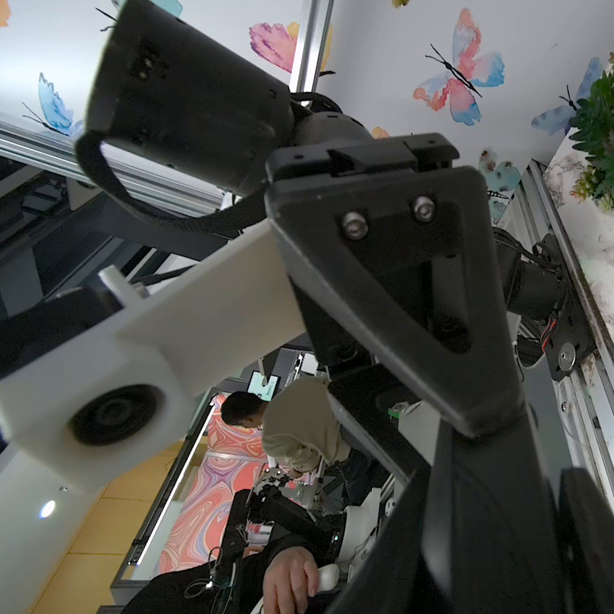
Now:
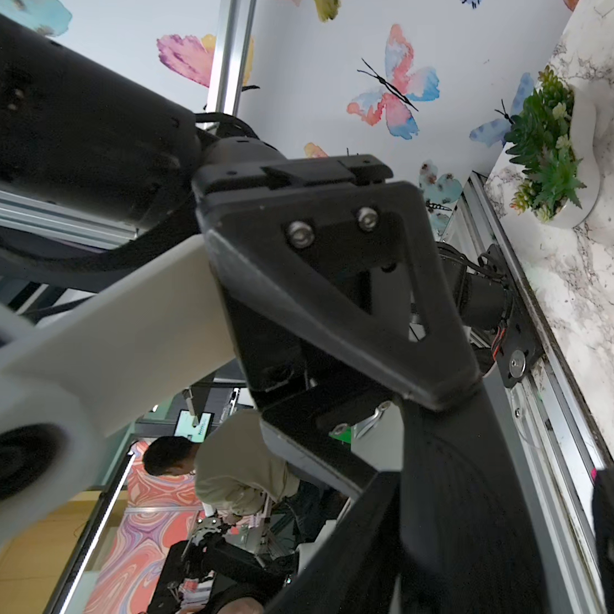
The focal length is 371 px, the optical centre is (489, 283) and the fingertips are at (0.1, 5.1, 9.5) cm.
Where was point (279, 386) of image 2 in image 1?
[344, 361]
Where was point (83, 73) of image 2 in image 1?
[199, 46]
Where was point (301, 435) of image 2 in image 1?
[360, 411]
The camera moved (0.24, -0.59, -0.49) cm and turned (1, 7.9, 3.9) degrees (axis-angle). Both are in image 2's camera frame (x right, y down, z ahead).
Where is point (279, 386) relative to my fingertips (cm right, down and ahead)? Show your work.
Match in image 1: (344, 361)
Lens distortion: small, but non-square pixels can throw off triangulation
Depth ≈ 14.0 cm
Right of the camera ≈ -8.0 cm
Down from the camera ≈ 3.7 cm
Offset = (right, down, depth) − fingertips = (-8.0, 3.7, 14.0) − (0.1, 5.1, 9.5) = (-8.1, -1.4, 4.5) cm
Between the fingers? no
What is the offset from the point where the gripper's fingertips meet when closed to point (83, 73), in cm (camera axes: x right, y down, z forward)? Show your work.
Match in image 1: (199, 46)
Lens distortion: small, but non-square pixels can throw off triangulation
Depth ≈ 12.6 cm
Right of the camera ≈ -13.9 cm
Down from the camera ≈ -6.7 cm
Offset = (right, down, depth) − fingertips = (-13.9, -6.7, 12.6) − (0.1, 5.1, 9.5) = (-14.0, -11.8, 3.1) cm
Between the fingers? no
